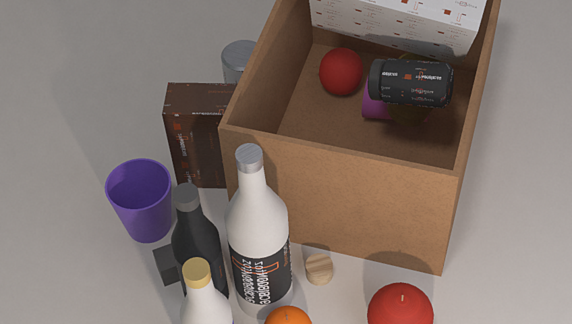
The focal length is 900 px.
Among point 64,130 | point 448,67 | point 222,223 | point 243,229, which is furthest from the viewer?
point 64,130

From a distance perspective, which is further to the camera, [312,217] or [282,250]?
[312,217]

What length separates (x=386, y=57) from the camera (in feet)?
4.886

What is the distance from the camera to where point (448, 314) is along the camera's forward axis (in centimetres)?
119.0

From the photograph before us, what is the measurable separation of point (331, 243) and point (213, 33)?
1.600 feet

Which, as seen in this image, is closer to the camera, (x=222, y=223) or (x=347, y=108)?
(x=222, y=223)

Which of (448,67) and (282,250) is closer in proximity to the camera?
(282,250)

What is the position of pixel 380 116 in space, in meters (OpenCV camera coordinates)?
(0.143, -0.069, 1.371)

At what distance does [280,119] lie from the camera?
1404 millimetres

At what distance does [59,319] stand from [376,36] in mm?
581

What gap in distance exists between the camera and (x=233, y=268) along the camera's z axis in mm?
1140

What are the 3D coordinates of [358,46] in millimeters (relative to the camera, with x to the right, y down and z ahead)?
(120, -190, 1493)

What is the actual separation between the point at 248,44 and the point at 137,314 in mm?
430

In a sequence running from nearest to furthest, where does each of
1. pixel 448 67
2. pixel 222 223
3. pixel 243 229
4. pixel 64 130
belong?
pixel 243 229
pixel 448 67
pixel 222 223
pixel 64 130

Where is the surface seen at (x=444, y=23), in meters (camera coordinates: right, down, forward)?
(0.198, -0.173, 1.126)

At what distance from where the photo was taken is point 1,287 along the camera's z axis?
1.244m

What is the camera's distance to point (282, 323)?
1.125 m

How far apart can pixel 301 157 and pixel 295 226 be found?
0.505 feet

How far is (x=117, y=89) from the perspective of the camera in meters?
1.473

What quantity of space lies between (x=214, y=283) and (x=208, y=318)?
13.6 centimetres

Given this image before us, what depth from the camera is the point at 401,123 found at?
4.270 ft

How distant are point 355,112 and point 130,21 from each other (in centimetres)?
44.5

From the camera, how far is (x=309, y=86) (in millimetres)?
1456
